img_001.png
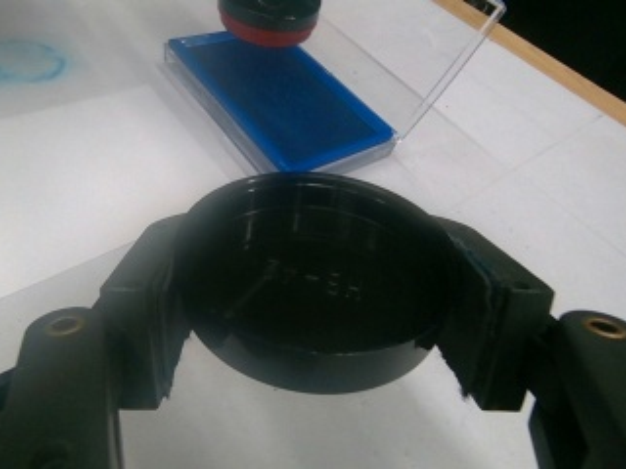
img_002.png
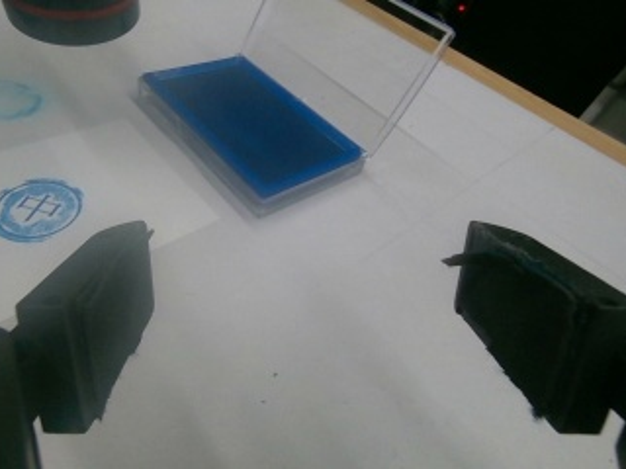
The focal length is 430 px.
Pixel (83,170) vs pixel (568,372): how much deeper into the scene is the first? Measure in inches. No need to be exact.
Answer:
6 in
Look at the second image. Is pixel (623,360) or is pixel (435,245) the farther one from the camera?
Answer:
Pixel (435,245)
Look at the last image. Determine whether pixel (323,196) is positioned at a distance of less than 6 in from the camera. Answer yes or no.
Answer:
No
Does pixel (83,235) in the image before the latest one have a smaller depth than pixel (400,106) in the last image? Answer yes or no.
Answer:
Yes
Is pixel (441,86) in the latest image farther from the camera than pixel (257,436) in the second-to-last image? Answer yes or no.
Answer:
Yes
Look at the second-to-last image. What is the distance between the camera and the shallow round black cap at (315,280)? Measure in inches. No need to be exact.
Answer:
3 in
